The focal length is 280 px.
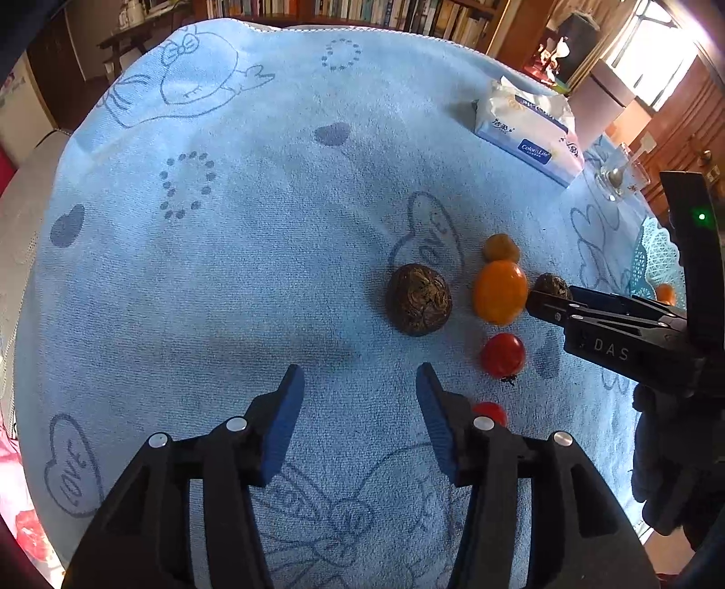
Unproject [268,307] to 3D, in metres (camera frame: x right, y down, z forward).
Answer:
(-0.054, 0.005, 0.158)

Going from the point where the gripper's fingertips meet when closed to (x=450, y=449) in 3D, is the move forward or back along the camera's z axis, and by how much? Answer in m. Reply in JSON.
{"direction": "back", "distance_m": 0.063}

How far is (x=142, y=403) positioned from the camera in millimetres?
121

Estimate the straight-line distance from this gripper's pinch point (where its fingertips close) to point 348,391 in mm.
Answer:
28

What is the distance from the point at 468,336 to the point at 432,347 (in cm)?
2.7

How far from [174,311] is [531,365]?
0.803ft

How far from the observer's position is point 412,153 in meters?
0.208

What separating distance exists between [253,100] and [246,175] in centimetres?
11.0

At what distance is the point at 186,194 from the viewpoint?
0.543 ft

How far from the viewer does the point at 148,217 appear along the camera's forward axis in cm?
15.2

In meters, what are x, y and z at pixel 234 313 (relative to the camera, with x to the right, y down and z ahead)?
(-0.074, 0.009, 0.153)

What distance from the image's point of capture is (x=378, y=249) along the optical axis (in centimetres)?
17.8

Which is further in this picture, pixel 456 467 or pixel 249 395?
pixel 249 395

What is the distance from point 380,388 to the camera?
0.154 meters

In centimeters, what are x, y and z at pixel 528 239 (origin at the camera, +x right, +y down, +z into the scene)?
(14.3, -5.1, 20.3)

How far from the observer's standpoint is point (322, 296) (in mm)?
165

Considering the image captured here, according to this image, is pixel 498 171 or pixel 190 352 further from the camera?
pixel 498 171

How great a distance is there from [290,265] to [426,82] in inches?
10.90

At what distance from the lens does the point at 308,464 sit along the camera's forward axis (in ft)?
0.444

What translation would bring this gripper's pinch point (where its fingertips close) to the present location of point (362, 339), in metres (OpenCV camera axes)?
(0.001, -0.012, 0.031)

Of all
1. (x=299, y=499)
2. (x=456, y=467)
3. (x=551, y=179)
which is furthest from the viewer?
(x=551, y=179)

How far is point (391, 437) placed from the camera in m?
0.145

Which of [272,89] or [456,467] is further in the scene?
[272,89]

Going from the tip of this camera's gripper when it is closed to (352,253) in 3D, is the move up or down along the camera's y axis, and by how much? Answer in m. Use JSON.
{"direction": "up", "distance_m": 0.064}

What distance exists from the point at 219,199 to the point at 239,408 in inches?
5.53

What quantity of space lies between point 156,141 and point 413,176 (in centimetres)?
21.5

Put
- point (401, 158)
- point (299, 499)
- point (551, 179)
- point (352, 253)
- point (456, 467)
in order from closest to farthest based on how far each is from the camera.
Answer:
point (456, 467) → point (299, 499) → point (352, 253) → point (401, 158) → point (551, 179)
